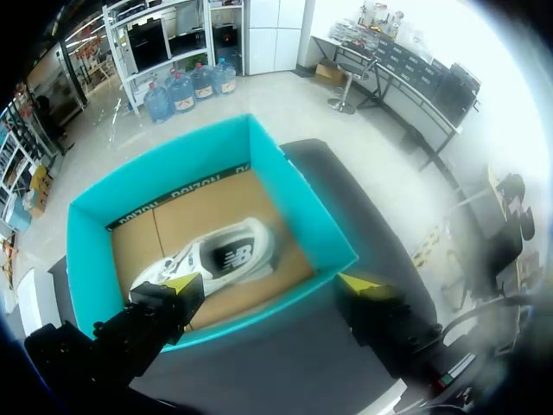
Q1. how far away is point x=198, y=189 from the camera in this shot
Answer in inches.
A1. It's roughly 15.1 inches from the lens.

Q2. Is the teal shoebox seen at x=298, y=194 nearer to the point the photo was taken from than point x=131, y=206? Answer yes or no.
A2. yes

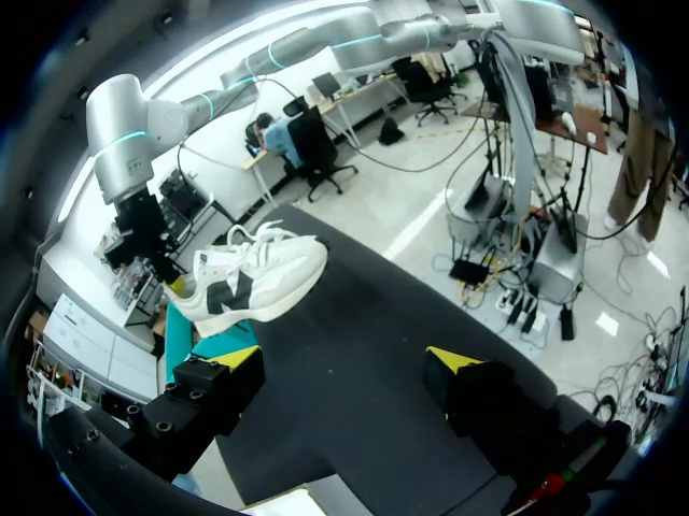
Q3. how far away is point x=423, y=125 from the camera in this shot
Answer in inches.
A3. It's roughly 102.1 inches from the lens.

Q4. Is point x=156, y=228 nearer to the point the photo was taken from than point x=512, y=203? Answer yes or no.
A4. yes

